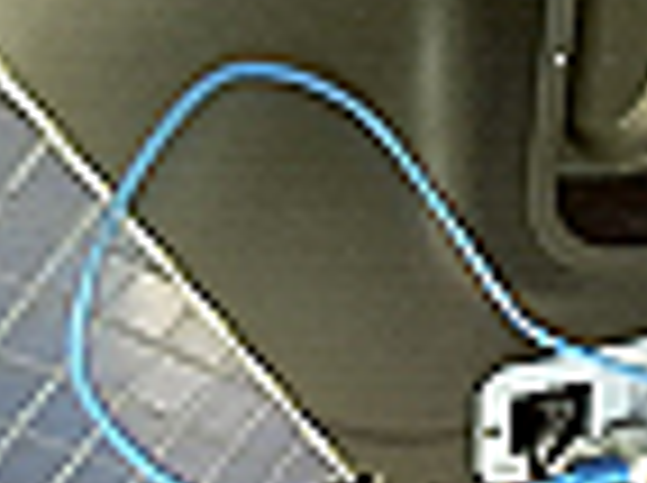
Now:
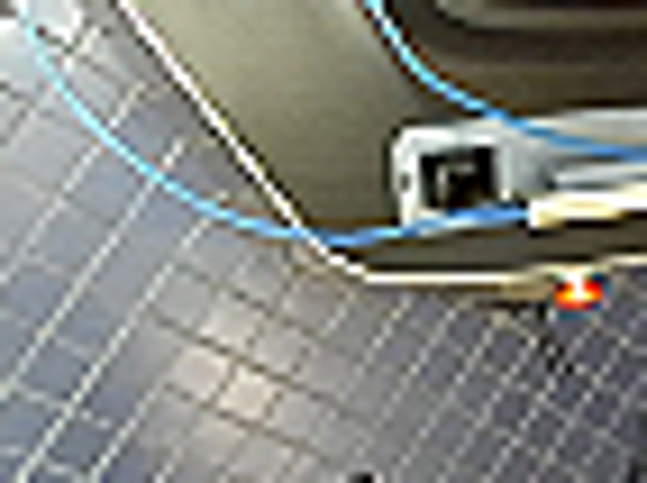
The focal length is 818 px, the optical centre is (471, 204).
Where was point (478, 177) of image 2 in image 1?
[572, 416]
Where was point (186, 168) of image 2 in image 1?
hidden
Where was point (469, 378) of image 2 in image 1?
hidden
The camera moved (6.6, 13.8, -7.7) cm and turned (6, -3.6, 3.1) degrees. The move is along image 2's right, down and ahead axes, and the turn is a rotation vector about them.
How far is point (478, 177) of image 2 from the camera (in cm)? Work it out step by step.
Same point in image 1: (572, 416)
Lens distortion: small
Corrected for the turn = (572, 416) rotated by (-6, 3.6, -3.1) degrees = (643, 506)
Disparity in y = 506 - 177 = 329 px
Pixels from centre = 506 - 204 = 302 px
Depth = (focal length * move down - pixels from centre * move ahead) / disparity = (818 * 13.8 - 302 * (-7.7)) / 329 = (11288.4 - (-2325.4)) / 329 = 13613.8 / 329 = 41.4 cm
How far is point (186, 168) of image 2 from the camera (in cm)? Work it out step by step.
Same point in image 1: hidden, so can't triangulate
Depth by eye: about 67.7 cm
